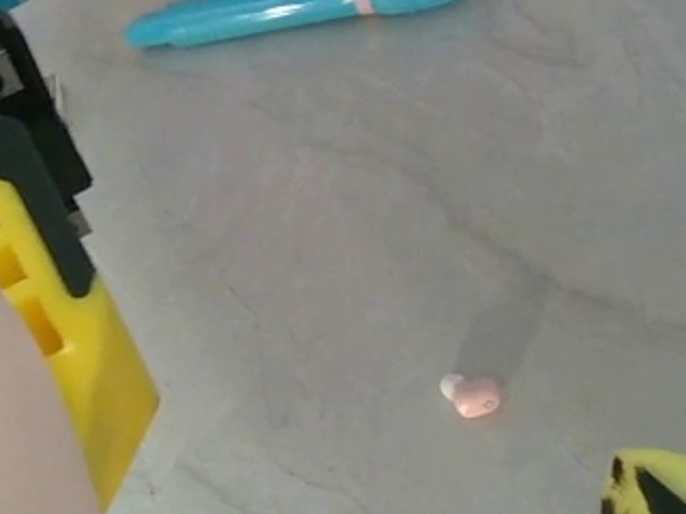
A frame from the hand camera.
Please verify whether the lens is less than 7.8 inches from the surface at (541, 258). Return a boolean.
False

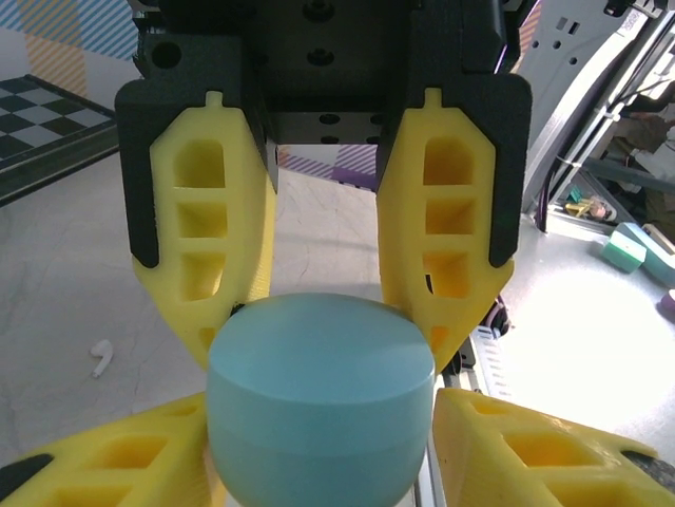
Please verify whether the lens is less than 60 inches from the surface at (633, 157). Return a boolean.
True

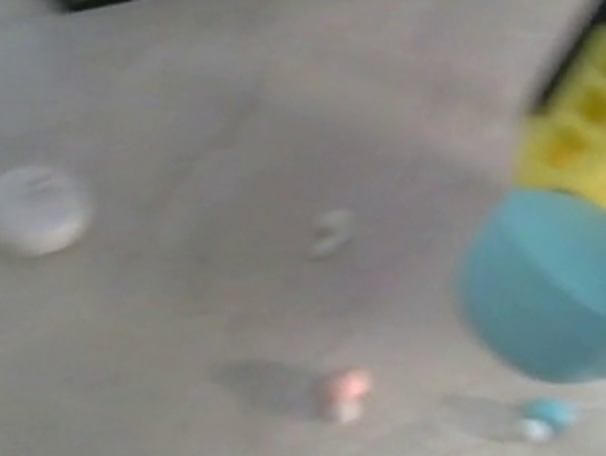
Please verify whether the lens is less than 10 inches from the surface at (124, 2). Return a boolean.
False

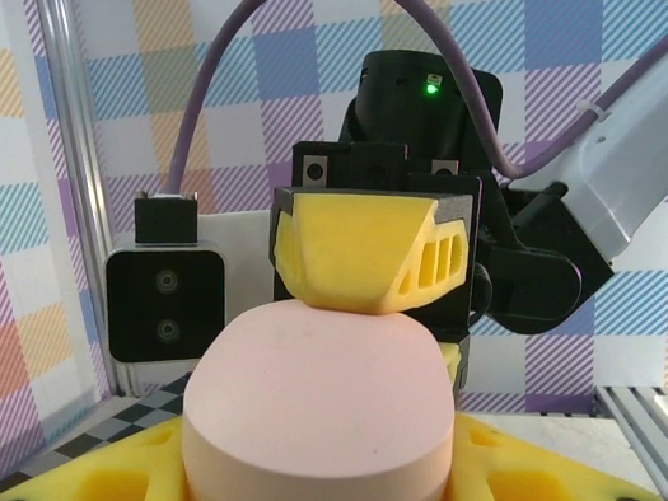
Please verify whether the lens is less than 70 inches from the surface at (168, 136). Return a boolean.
True

